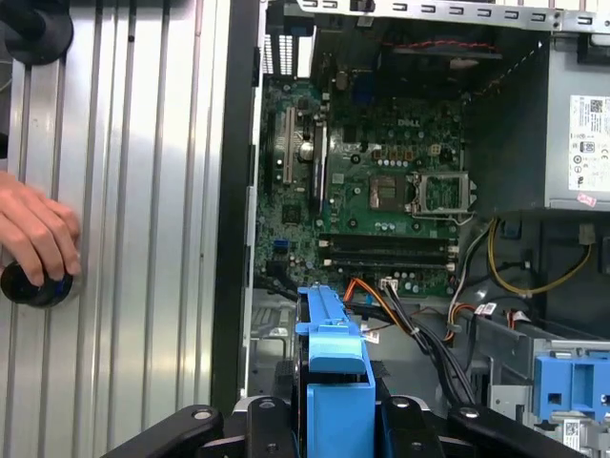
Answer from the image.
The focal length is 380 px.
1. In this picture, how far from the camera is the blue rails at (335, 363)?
around 11.7 cm
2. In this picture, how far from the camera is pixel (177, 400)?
around 44.7 cm
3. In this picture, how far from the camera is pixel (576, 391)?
around 29.1 cm
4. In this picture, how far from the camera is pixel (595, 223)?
around 36.4 cm
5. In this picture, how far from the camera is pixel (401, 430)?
around 9.5 cm
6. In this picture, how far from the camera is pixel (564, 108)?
around 30.5 cm
